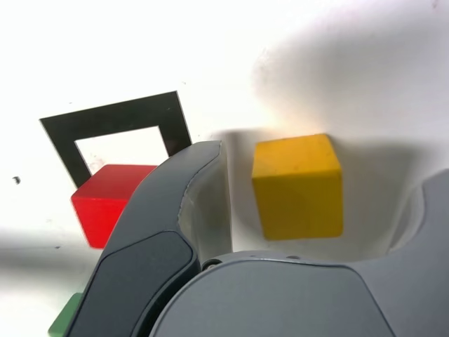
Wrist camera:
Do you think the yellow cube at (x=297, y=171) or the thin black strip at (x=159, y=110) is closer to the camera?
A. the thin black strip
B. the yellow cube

B.

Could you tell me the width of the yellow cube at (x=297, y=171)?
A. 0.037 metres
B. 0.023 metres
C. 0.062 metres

A.

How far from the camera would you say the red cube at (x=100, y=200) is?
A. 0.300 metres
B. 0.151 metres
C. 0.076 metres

B.

